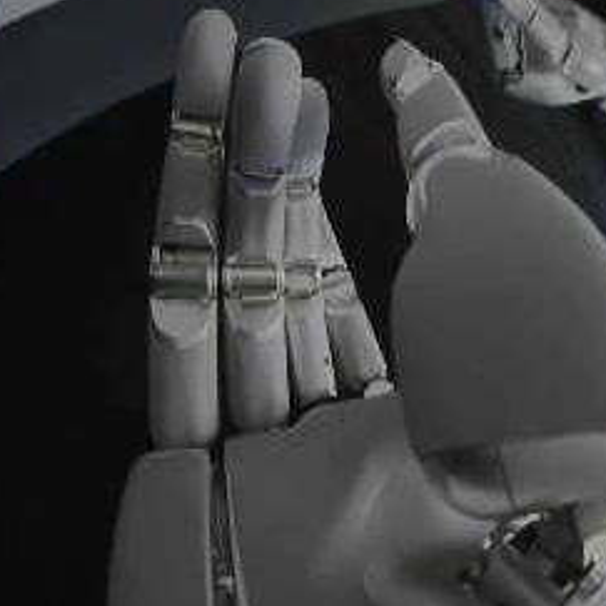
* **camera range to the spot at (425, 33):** 102 centimeters
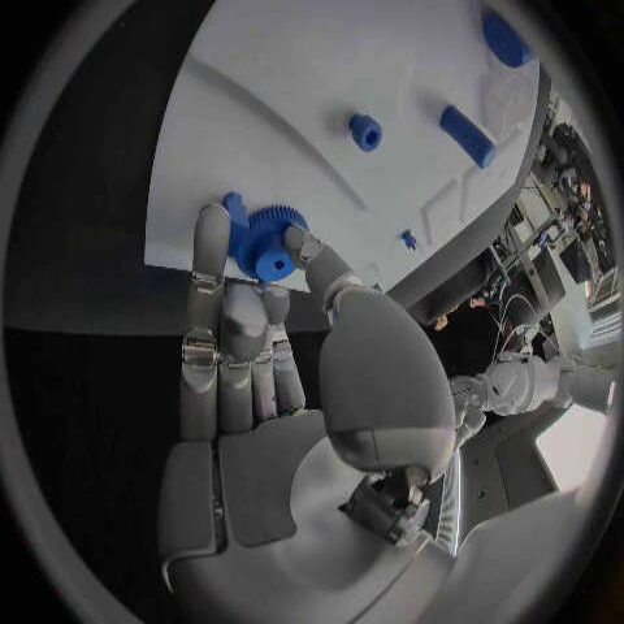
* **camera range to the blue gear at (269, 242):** 12 centimeters
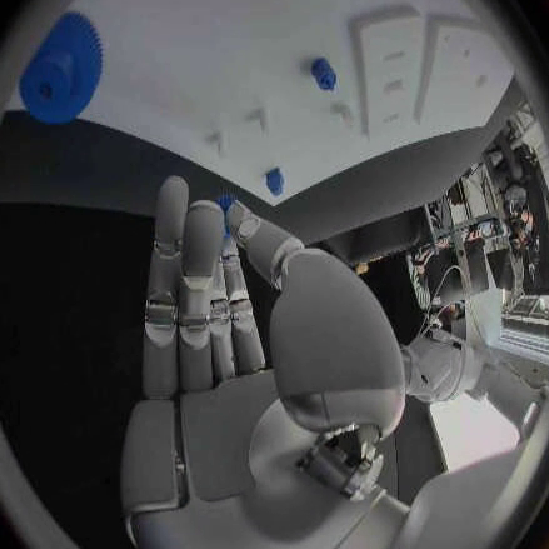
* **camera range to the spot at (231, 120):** 11 centimeters
